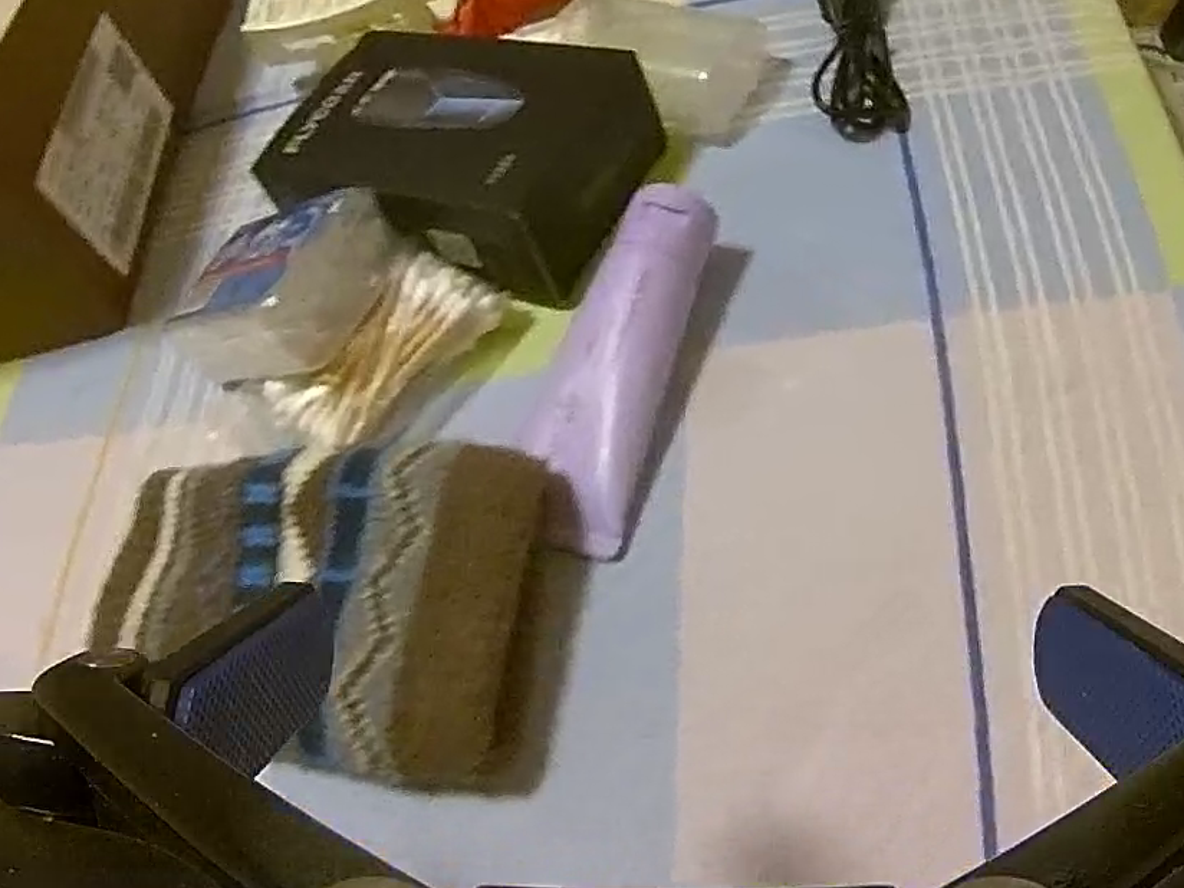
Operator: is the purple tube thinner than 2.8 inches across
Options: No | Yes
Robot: Yes
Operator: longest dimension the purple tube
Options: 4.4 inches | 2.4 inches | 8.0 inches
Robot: 4.4 inches
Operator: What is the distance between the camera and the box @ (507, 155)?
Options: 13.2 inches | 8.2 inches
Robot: 13.2 inches
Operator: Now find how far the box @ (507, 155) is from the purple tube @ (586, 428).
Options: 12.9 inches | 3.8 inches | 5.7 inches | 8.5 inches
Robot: 3.8 inches
